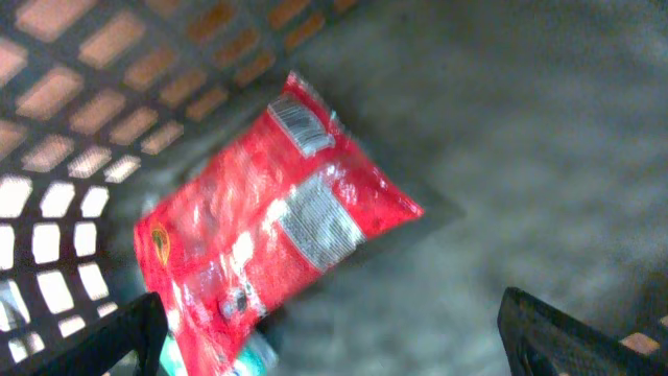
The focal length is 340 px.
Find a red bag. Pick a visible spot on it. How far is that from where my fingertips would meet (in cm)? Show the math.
Where the fingertips would meet: at (332, 309), depth ≈ 9.5 cm
Red bag: at (290, 198), depth ≈ 17.3 cm
Forward = object depth - fingertip depth = 17.3 - 9.5 = 7.8 cm
Right of the fingertips ≈ -2.2 cm
Down from the fingertips ≈ -2.9 cm
Straight-line distance = sqrt(forward^2 + right^2 + down^2) = sqrt(7.8^2 + (-2.2)^2 + (-2.9)^2) = 8.6 cm
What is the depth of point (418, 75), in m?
0.210
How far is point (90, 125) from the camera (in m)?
0.170
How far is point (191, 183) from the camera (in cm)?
20.0
